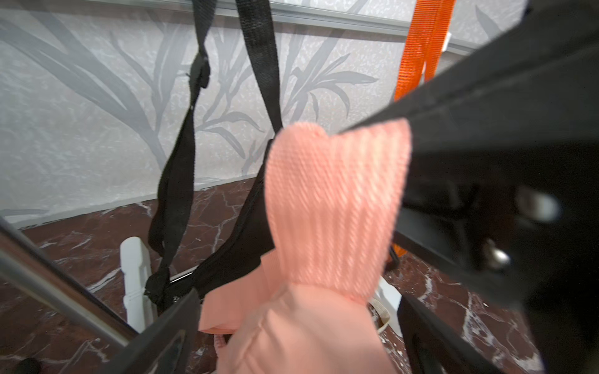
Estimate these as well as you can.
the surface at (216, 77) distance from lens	47.7 cm
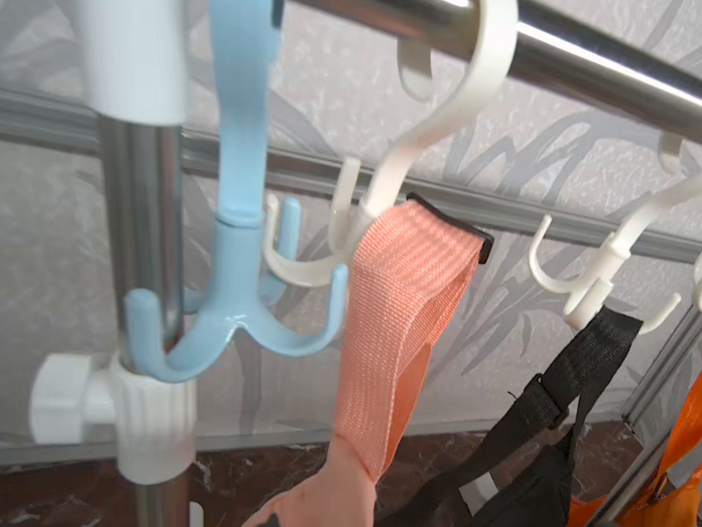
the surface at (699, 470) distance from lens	29.0 cm
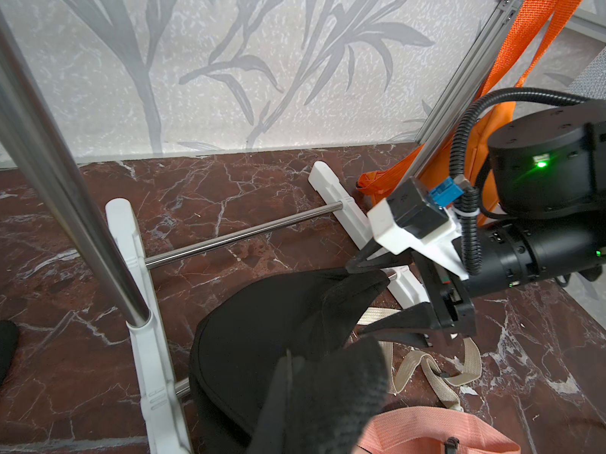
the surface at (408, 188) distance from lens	18.5 cm
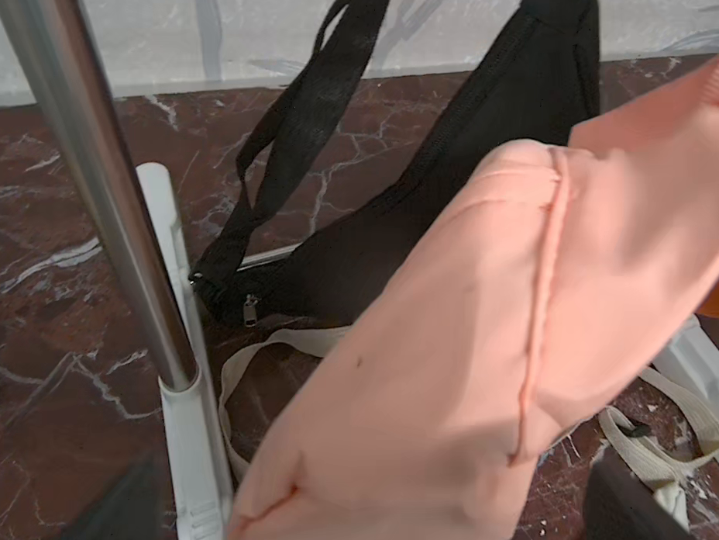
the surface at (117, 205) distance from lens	20.4 cm
